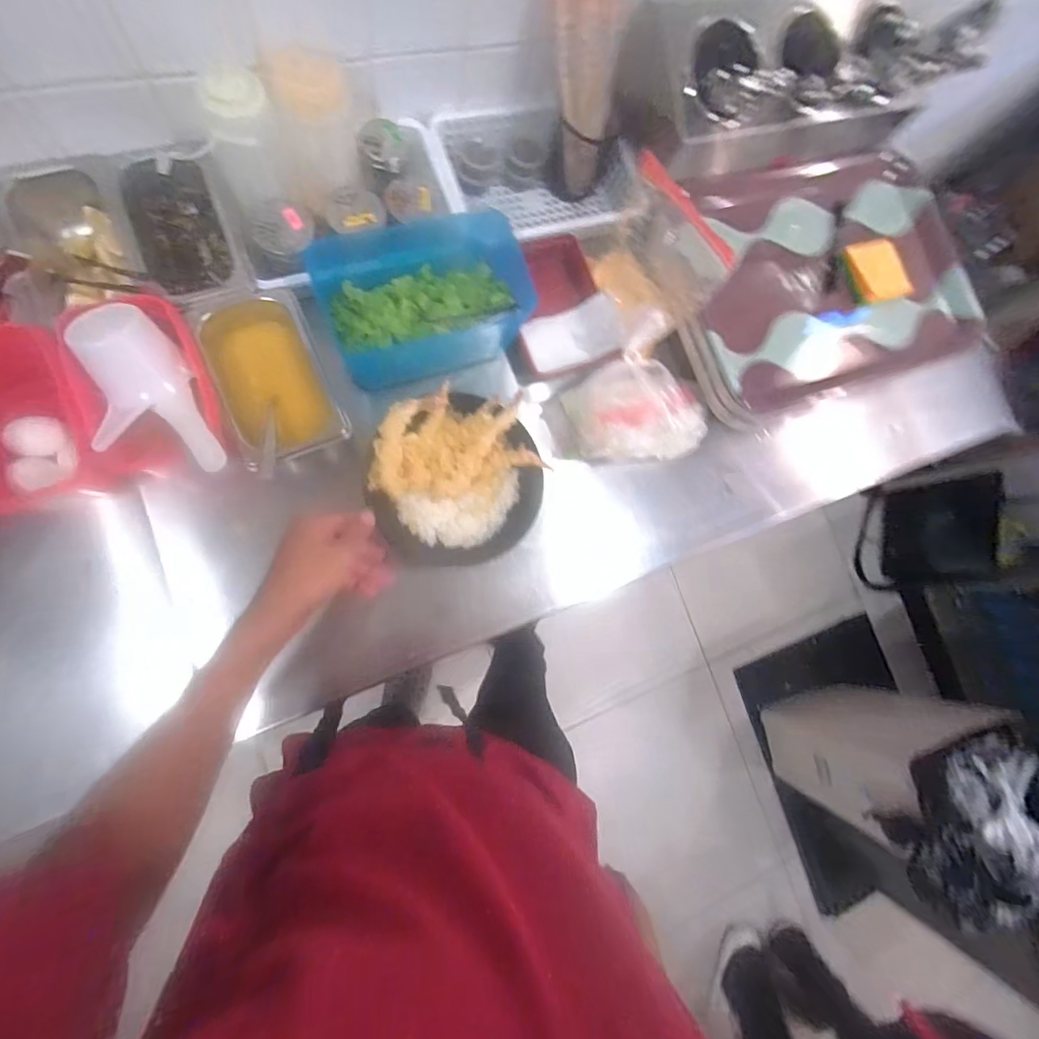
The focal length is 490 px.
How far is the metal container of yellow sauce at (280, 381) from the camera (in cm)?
51.4
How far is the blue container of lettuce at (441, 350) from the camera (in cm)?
54.0
